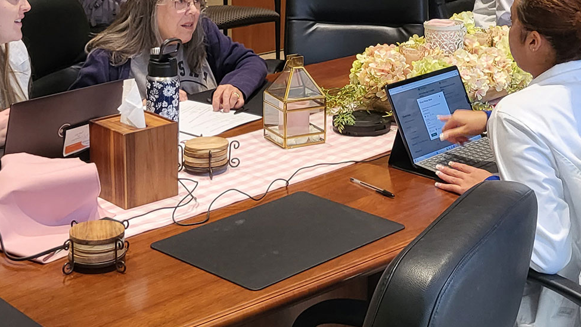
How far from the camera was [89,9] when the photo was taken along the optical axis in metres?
4.48

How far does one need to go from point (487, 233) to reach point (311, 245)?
0.56 metres

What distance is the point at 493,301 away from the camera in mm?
1051

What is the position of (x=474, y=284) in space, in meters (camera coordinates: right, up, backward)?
(0.21, -0.14, -0.97)

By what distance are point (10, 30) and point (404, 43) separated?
43.1 inches

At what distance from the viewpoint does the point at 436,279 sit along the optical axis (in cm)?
90

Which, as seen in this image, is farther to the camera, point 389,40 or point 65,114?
point 389,40

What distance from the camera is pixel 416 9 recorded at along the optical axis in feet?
10.3

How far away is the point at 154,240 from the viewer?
5.19 ft

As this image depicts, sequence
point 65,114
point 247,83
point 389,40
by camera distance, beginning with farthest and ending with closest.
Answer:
point 389,40 → point 247,83 → point 65,114

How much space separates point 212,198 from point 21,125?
0.41 m

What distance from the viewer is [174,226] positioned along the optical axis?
1647 millimetres

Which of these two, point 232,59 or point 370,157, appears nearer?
point 370,157

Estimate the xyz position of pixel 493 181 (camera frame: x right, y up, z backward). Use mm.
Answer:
(278, -25, -1156)

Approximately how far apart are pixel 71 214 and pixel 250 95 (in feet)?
3.36

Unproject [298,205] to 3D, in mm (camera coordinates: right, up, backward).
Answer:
(17, -84, -1725)

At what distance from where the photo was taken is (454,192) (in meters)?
1.82

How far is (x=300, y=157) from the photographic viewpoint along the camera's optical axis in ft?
6.67

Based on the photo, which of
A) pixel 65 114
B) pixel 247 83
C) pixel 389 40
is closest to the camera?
pixel 65 114

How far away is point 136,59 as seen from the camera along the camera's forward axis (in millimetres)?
2632

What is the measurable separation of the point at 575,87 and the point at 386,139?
63 cm

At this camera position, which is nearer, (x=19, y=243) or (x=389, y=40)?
(x=19, y=243)

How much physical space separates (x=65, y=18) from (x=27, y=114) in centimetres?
140
